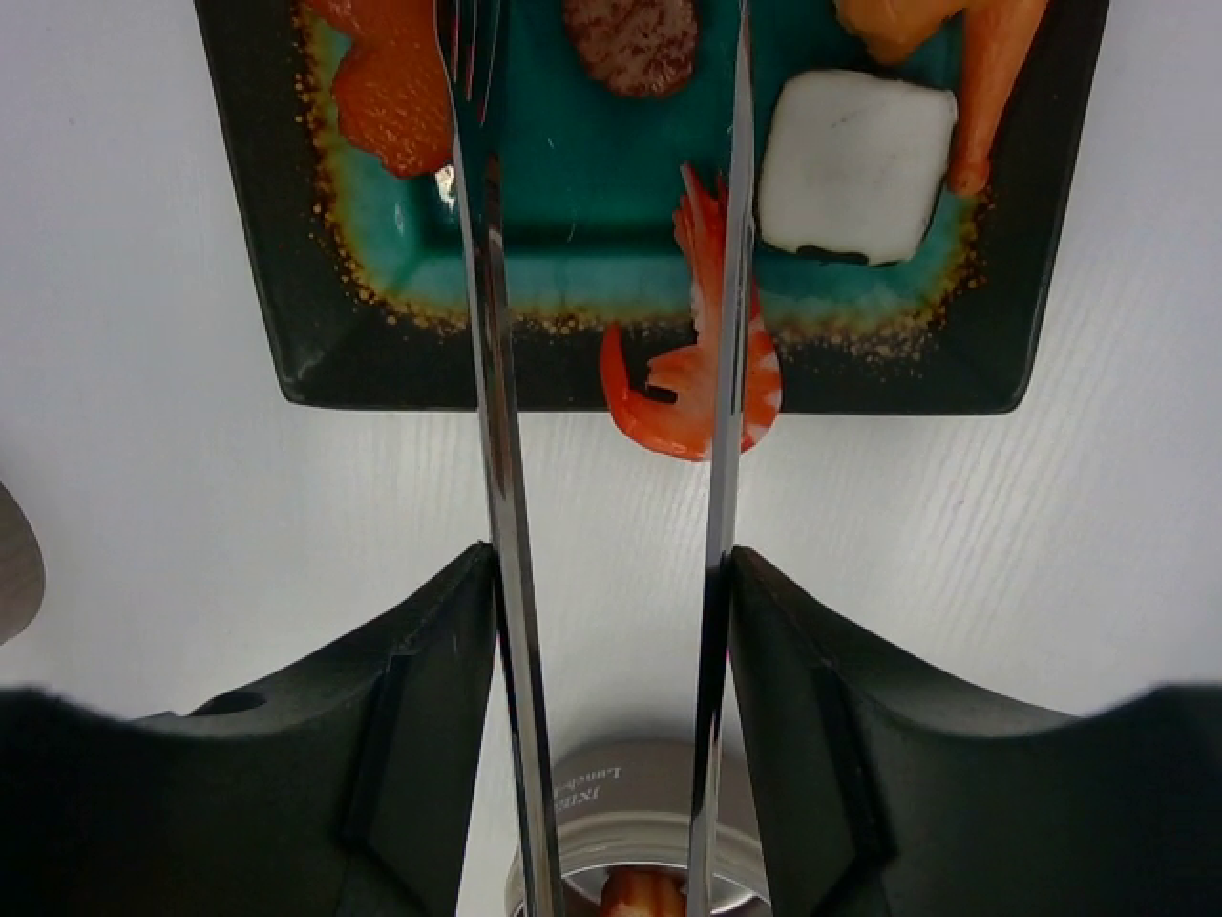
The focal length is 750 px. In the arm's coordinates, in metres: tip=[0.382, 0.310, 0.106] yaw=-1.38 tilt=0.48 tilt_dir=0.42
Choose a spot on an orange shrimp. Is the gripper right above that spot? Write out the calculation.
Orange shrimp: pixel (676, 428)
Going straight down, the gripper lands at: (637, 454)
Error right in the picture ~ 0.011 m
Error up in the picture ~ 0.008 m
Picture right, in the arm's axes = (cos(yaw), sin(yaw)) = (cos(-1.38), sin(-1.38)) = (0.190, -0.982)
Picture up, in the arm's axes = (-sin(yaw), cos(yaw)) = (0.982, 0.190)
Move = error right * picture right + error up * picture up = 0.011 * (0.190, -0.982) + 0.008 * (0.982, 0.190) = (0.010, -0.009) m
Goal = tip + move = (0.382, 0.310) + (0.010, -0.009) = (0.392, 0.301) m
Length of the move = sqrt(0.010**2 + (-0.009)**2) = 0.013 m
Lined up (within 0.02 m)? 0.013 < 0.02, so yes
